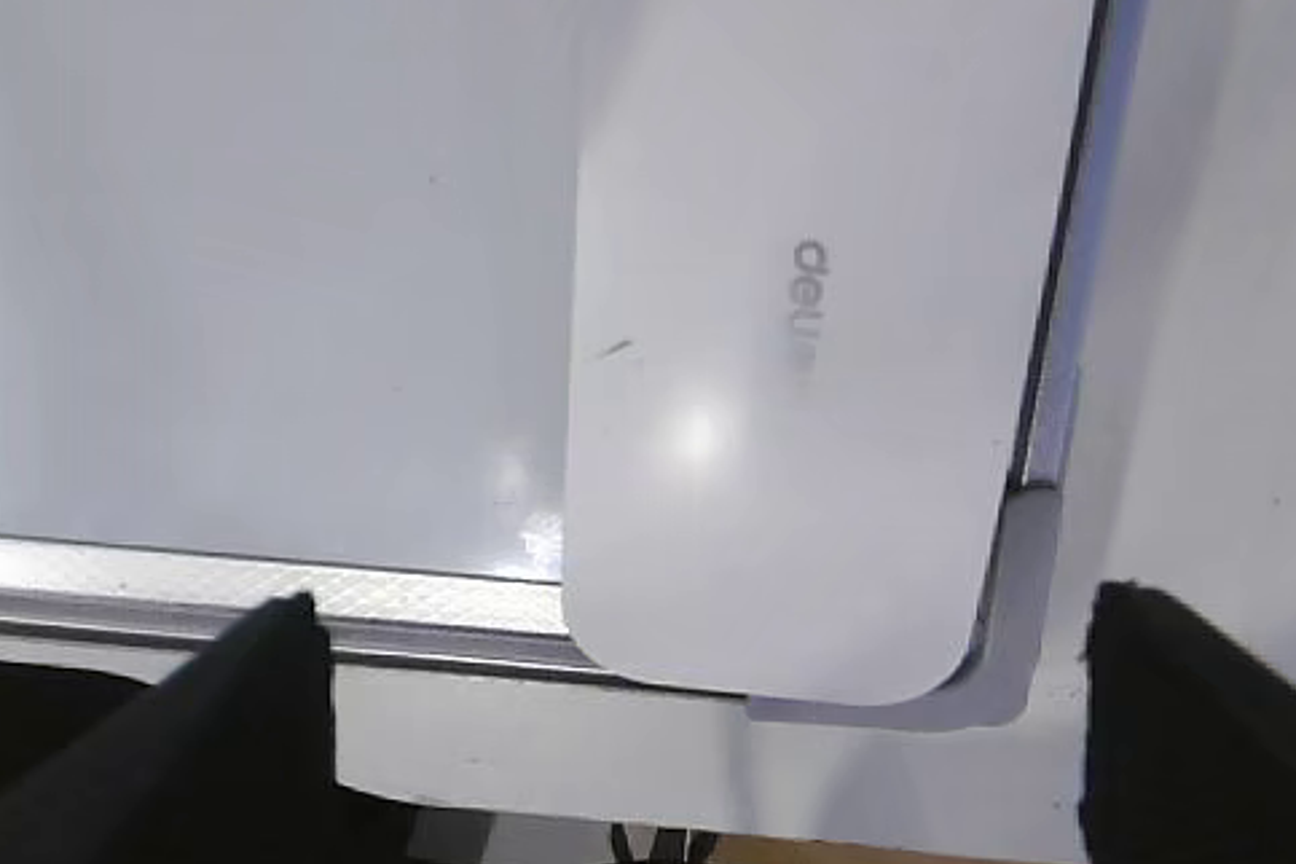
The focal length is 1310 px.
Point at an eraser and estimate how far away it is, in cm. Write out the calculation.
Pixel: (830, 232)
Endpoints: (575, 236), (1047, 260)
Size in the image = √((1047 - 575)² + (260 - 236)²) = 473 px
Real size ≈ 6.3 cm
Distance = focal length · real size / size in the image = 1310 · 6.3 / 473 = 17.4 cm
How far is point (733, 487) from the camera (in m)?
0.192
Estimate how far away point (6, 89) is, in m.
0.208
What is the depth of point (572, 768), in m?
0.258
